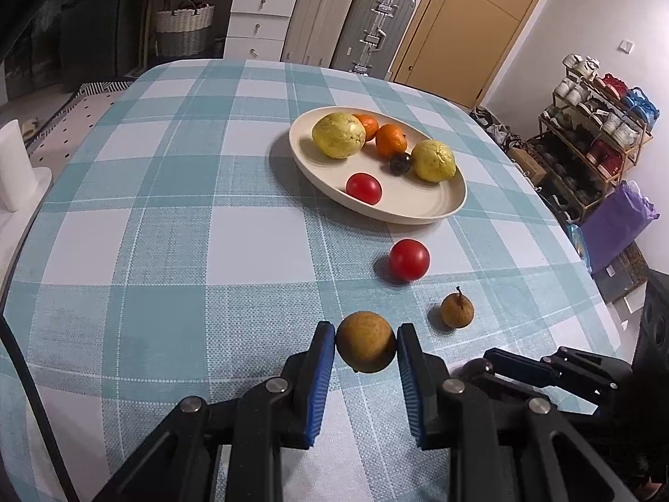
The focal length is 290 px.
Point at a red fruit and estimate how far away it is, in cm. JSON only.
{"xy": [408, 257], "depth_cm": 24.3}
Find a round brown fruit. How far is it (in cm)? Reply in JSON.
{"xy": [367, 343], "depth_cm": 11.1}
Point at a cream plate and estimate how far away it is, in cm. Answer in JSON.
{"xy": [411, 200], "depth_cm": 33.5}
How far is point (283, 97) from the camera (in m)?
0.415
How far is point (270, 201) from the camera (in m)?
0.266
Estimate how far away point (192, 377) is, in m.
0.152
